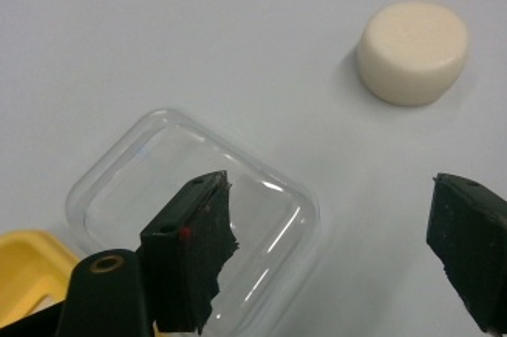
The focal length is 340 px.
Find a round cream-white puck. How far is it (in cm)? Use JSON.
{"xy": [413, 51], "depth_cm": 19.6}
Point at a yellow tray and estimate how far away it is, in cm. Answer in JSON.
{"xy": [11, 274], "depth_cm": 17.2}
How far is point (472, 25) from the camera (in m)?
0.247
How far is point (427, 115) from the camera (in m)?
0.217
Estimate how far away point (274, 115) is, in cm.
22.6
